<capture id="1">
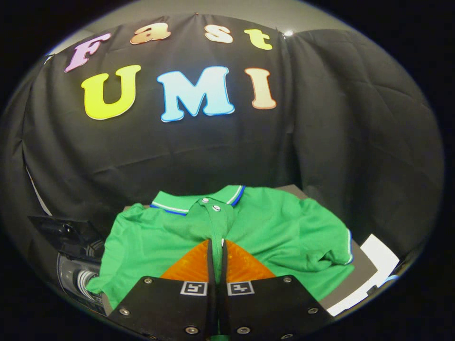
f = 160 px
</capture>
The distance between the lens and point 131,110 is 0.584 metres.
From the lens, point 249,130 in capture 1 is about 0.807 metres away.
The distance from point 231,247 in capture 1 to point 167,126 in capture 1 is 0.704 metres.
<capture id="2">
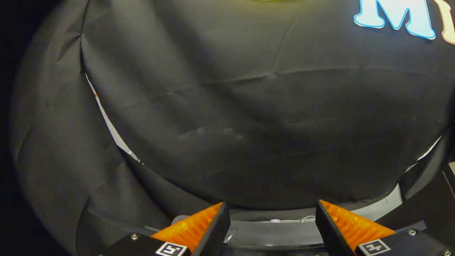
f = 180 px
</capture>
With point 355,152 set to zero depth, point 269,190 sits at 0.185 metres.
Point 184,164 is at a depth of 0.710 metres.
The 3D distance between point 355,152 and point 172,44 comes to 0.861 metres.
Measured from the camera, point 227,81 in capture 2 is 0.539 metres away.
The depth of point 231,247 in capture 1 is 0.123 metres.
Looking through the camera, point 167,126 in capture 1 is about 0.679 metres away.
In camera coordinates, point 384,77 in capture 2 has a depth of 0.438 metres.
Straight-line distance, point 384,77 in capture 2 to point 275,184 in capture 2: 0.724 metres.
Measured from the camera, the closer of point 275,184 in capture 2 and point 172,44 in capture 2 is point 172,44 in capture 2.
